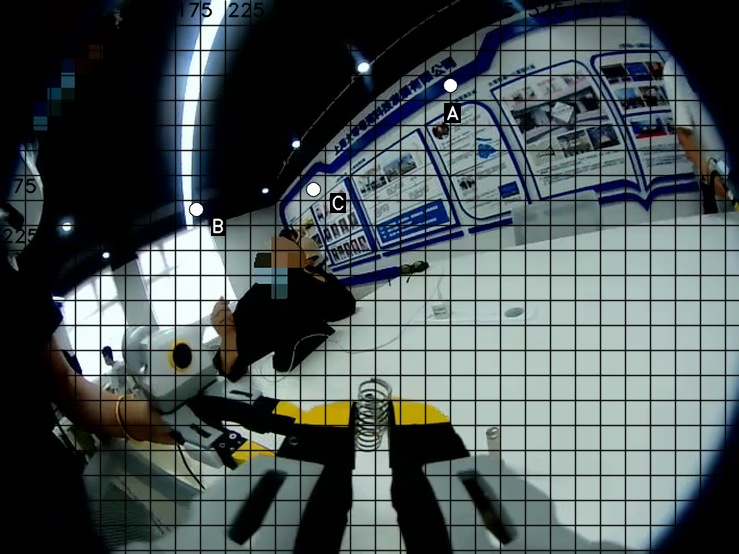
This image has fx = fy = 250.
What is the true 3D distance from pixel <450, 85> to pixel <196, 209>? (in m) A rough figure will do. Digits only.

4.7

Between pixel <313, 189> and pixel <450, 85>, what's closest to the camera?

pixel <450, 85>

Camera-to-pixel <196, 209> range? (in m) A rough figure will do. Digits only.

3.7

